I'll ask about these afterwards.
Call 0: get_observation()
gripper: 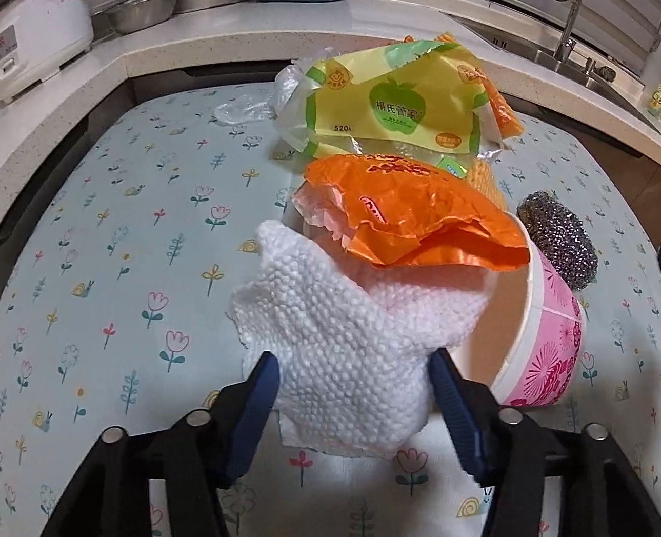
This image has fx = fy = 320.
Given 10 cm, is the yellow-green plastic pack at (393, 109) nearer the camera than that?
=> No.
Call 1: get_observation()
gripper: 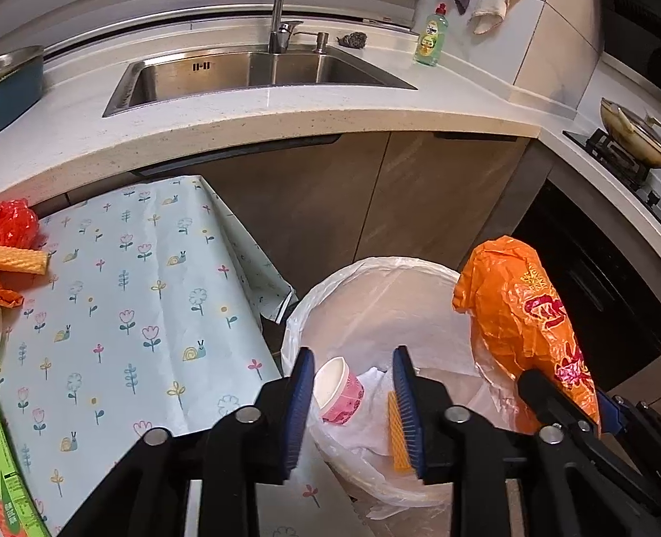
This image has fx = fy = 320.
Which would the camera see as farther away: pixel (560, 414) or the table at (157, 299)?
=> That's the table at (157, 299).
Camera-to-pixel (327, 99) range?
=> That's 41.8 cm.
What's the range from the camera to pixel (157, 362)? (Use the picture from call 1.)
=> It's 20.5 cm away.
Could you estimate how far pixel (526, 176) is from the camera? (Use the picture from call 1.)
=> Depth: 74.9 cm.
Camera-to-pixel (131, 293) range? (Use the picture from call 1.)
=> I'd estimate 24.0 cm.
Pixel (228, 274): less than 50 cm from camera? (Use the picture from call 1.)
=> Yes.
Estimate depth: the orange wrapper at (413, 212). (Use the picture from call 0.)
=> The orange wrapper at (413, 212) sits about 10.5 cm away.
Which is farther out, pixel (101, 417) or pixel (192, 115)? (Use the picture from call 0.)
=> Pixel (192, 115) is the farther one.
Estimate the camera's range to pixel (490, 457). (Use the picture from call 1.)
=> It's 5.9 cm away.
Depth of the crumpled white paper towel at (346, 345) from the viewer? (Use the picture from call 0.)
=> Roughly 11.0 cm.
